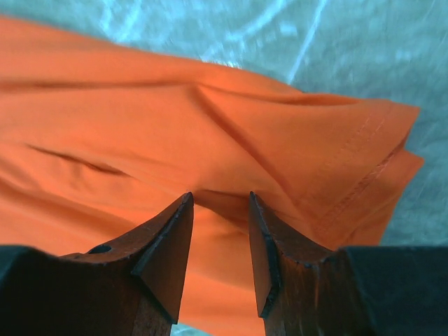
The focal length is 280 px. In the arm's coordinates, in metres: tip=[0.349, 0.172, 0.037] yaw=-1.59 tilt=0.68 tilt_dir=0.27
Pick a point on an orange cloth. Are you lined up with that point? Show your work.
Orange cloth: at (114, 129)
Spot straight below the gripper: (227, 191)
Error right in the image ~ -0.071 m
Error up in the image ~ 0.036 m
Image right, in the arm's axes = (cos(yaw), sin(yaw)) = (cos(-1.59), sin(-1.59)) = (-0.019, -1.000)
Image up, in the arm's axes = (-sin(yaw), cos(yaw)) = (1.000, -0.019)
Move = error right * image right + error up * image up = -0.071 * (-0.019, -1.000) + 0.036 * (1.000, -0.019) = (0.037, 0.070) m
New position = tip + move = (0.349, 0.172) + (0.037, 0.070) = (0.386, 0.242) m
Length of the move = sqrt(0.037**2 + 0.070**2) = 0.079 m
Lined up (within 0.02 m)? 0.079 >= 0.02, so no
